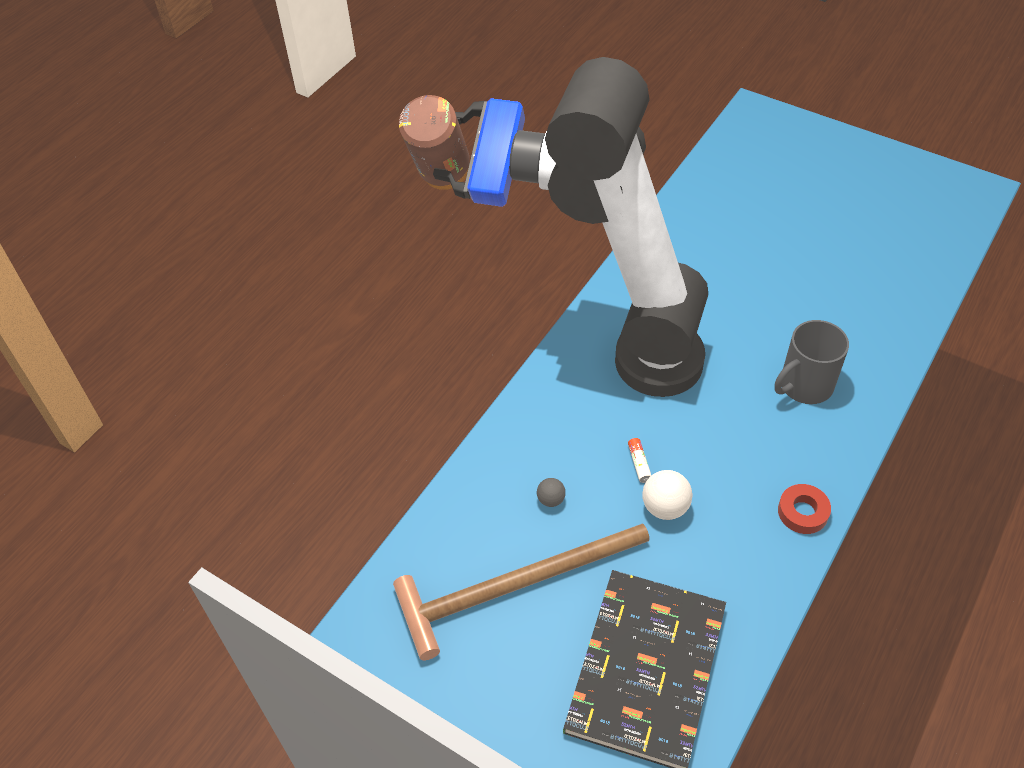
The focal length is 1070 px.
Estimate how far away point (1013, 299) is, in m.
2.76
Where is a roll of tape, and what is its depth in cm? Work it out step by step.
Pixel: (809, 498)
Edges: (780, 499), (828, 518)
Span in the image = √((828 - 780)² + (518 - 499)²) = 52 px
Real span ≈ 6.7 cm
Distance from the camera = focal length · real span / span in the image = 1070 · 6.7 / 52 = 137.9 cm
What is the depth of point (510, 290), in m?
2.83
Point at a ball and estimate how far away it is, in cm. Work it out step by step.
Pixel: (667, 494)
Edges: (642, 495), (691, 495)
Span in the image = 691 - 642 = 49 px
Real span ≈ 6.4 cm
Distance from the camera = focal length · real span / span in the image = 1070 · 6.4 / 49 = 139.8 cm
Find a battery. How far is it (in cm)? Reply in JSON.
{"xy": [639, 459], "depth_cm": 149.3}
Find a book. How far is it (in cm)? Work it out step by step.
Pixel: (646, 670)
Edges: (624, 752), (671, 586)
Span in the image = √((671 - 624)² + (752 - 586)²) = 173 px
Real span ≈ 22.2 cm
Distance from the camera = focal length · real span / span in the image = 1070 · 22.2 / 173 = 137.3 cm
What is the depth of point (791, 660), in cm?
217.8
